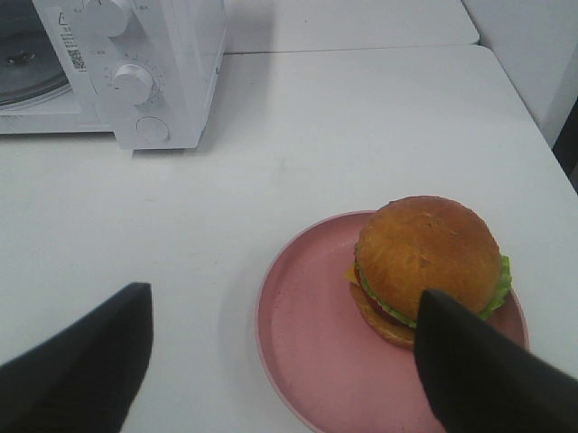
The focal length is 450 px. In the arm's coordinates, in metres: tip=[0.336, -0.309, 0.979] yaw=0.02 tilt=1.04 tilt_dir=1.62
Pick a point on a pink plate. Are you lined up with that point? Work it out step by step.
Pink plate: pixel (307, 361)
Where the gripper would land, going straight down: below the picture
Gap right in the picture ≈ 0.006 m
Gap up in the picture ≈ 0.070 m
Picture right, in the arm's axes = (cos(yaw), sin(yaw)) = (cos(0.02), sin(0.02)) = (1.000, 0.020)
Picture up, in the arm's axes = (-sin(yaw), cos(yaw)) = (-0.020, 1.000)
Move = gap right × picture right + gap up × picture up = 0.006 × (1.000, 0.020) + 0.070 × (-0.020, 1.000) = (0.005, 0.070) m
Target = tip + move = (0.336, -0.309) + (0.005, 0.070) = (0.341, -0.239) m
Length of the move = √(0.005² + 0.070²) = 0.070 m
Lined up (within 0.02 m)? 0.070 ≥ 0.02, so no
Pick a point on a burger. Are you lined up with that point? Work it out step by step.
Burger: pixel (426, 271)
Where the gripper would land, going straight down: below the picture
Gap right in the picture ≈ 0.085 m
Gap up in the picture ≈ 0.096 m
Picture right, in the arm's axes = (cos(yaw), sin(yaw)) = (cos(0.02), sin(0.02)) = (1.000, 0.020)
Picture up, in the arm's axes = (-sin(yaw), cos(yaw)) = (-0.020, 1.000)
Move = gap right × picture right + gap up × picture up = 0.085 × (1.000, 0.020) + 0.096 × (-0.020, 1.000) = (0.083, 0.098) m
Target = tip + move = (0.336, -0.309) + (0.083, 0.098) = (0.419, -0.211) m
Length of the move = √(0.083² + 0.098²) = 0.128 m
Lined up (within 0.02 m)? 0.128 ≥ 0.02, so no
